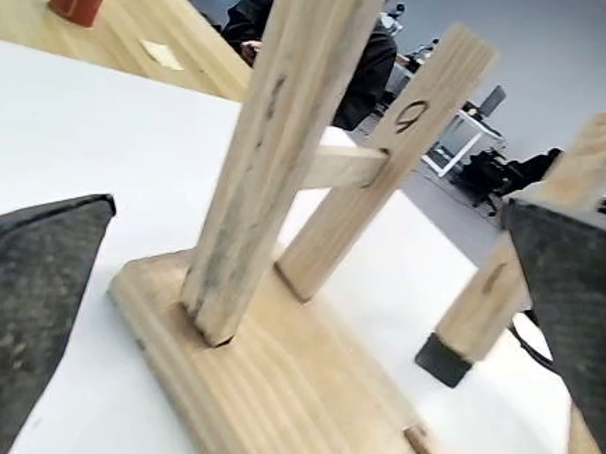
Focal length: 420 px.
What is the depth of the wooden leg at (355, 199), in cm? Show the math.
Actual span ≈ 21.6 cm
Opposite edges: (289, 286), (478, 38)
Apparent span = √((478 − 289)² + (286 − 38)²) = 312 px
Distance = focal length × actual span / apparent span = 420 × 21.6 / 312 = 29.1 cm
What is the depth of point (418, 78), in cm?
27.9
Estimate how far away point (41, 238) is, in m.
0.068
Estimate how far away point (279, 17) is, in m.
0.177
